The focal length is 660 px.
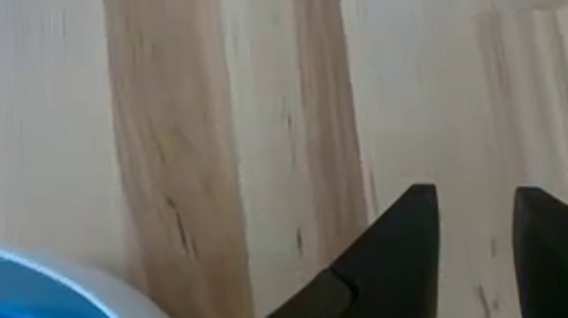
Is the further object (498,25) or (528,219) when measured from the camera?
(498,25)

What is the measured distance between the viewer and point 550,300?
0.080 metres

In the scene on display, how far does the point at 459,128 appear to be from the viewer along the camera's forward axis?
0.753 feet

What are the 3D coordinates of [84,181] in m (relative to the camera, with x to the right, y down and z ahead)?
(-0.071, 0.008, 0.259)

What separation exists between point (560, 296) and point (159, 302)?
0.194 metres

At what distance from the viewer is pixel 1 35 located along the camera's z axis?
0.268 meters

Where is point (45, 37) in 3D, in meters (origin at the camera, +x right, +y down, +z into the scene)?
(-0.087, -0.046, 0.265)

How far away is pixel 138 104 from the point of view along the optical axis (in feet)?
0.839

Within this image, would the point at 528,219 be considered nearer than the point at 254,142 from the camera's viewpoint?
Yes

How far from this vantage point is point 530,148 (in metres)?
0.224

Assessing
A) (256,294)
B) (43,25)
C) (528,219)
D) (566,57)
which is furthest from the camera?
(43,25)

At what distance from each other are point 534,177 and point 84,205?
0.163 meters

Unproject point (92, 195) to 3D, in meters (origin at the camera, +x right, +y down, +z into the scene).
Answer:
(-0.067, 0.013, 0.258)

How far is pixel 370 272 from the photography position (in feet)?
0.246

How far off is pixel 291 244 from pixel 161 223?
0.048m

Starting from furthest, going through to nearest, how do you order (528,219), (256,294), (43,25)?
(43,25) → (256,294) → (528,219)

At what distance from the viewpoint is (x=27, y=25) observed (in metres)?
0.266

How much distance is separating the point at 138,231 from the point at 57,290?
1.70 inches

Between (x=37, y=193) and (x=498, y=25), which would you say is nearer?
(x=498, y=25)

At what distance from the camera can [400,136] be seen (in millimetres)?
234

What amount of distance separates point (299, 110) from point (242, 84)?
0.91 inches

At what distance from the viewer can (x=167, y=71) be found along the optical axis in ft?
0.833

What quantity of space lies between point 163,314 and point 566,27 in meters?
0.175
